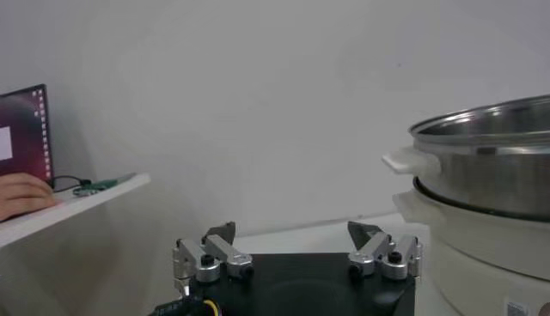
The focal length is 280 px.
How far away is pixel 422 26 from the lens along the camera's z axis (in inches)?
22.61

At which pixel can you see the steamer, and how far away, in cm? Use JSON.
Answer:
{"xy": [485, 162], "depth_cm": 24.3}

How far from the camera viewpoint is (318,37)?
609mm

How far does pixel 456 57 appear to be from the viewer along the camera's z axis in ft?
1.887

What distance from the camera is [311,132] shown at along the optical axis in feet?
2.121

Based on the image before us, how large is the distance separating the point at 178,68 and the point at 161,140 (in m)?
0.180

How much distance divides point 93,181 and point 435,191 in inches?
31.25

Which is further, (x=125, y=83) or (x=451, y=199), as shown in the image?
(x=125, y=83)

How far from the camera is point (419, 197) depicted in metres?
0.342

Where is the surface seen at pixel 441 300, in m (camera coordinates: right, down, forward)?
(0.210, 0.180, 0.360)

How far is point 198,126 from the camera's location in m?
0.681

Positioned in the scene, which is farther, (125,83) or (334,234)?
(125,83)

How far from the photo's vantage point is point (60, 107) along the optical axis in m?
0.727

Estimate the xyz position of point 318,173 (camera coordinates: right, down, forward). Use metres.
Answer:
(0.095, 0.031, 0.661)

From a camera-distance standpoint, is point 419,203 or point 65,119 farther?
point 65,119

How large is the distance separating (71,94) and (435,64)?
34.16 inches

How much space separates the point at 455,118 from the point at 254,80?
407mm

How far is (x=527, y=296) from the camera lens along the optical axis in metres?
0.247
